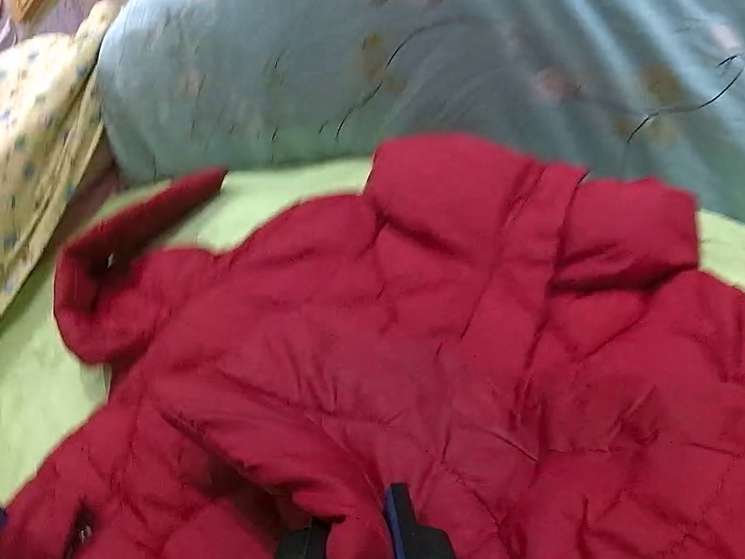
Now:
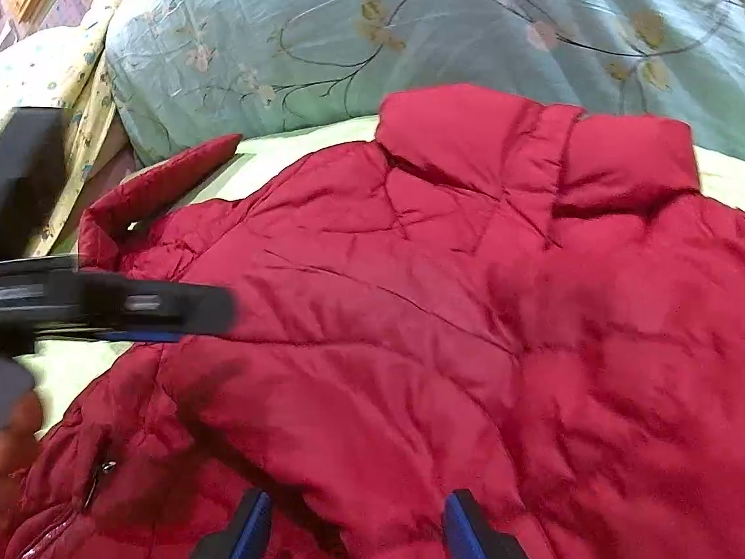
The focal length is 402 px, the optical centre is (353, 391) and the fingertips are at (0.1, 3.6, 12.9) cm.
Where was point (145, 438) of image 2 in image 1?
[121, 505]
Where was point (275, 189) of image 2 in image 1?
[260, 244]
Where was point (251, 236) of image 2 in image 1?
[232, 295]
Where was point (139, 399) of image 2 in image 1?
[115, 462]
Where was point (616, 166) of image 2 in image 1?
[617, 239]
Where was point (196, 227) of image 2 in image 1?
[175, 278]
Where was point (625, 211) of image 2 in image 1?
[623, 288]
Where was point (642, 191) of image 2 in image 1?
[642, 267]
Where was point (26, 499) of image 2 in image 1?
[1, 557]
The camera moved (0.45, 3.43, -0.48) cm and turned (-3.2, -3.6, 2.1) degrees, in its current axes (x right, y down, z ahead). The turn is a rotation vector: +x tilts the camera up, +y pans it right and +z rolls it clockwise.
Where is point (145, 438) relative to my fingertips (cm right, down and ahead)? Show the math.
In image 1: (121, 505)
Lens distortion: too large to triangulate
Depth by eye ≈ 21.5 cm
Right of the camera ≈ -12.4 cm
Down from the camera ≈ 2.8 cm
Offset = (right, down, depth) - fingertips = (-12.4, 2.8, 21.5) - (0.1, 3.6, 12.9) = (-12.5, -0.8, 8.6) cm
Between the fingers? no
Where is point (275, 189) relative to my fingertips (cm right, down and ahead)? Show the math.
In image 1: (260, 244)
Lens distortion: too large to triangulate
Depth by eye ≈ 28.6 cm
Right of the camera ≈ -6.1 cm
Down from the camera ≈ -16.0 cm
Offset = (right, down, depth) - fingertips = (-6.1, -16.0, 28.6) - (0.1, 3.6, 12.9) = (-6.2, -19.6, 15.7) cm
Between the fingers? no
